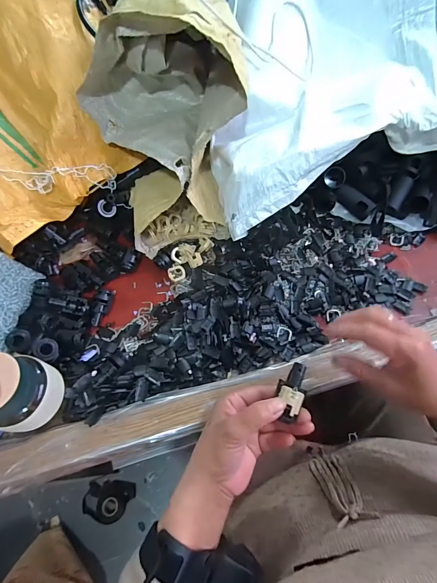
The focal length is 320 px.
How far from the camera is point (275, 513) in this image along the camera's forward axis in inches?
13.22

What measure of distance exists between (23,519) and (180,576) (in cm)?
100.4

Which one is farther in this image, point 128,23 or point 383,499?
point 128,23

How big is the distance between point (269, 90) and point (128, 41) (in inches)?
7.97

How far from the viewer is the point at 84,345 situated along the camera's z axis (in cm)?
43.1

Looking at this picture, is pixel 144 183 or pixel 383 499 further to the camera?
pixel 144 183

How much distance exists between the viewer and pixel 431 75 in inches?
17.95

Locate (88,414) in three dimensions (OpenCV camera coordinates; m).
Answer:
(-0.155, 0.146, 0.382)

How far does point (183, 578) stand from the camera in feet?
0.844

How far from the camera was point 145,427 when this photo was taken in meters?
0.379

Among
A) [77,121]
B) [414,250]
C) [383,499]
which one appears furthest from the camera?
[414,250]

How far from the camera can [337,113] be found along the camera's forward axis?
0.438m

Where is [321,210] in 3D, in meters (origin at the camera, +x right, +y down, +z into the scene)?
(0.167, -0.132, 0.521)

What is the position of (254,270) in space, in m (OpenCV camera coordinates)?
(0.053, -0.031, 0.468)

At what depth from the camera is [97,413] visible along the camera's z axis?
0.384 m

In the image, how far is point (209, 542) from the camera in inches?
10.74

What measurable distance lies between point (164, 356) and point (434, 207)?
0.467m

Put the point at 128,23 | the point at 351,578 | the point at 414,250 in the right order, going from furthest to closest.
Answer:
the point at 414,250 → the point at 128,23 → the point at 351,578

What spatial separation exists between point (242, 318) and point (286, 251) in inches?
5.22

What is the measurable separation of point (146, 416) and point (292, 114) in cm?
45.9

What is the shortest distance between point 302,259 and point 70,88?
1.317 feet

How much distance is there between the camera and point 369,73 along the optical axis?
470 millimetres

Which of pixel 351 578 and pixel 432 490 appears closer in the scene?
pixel 351 578
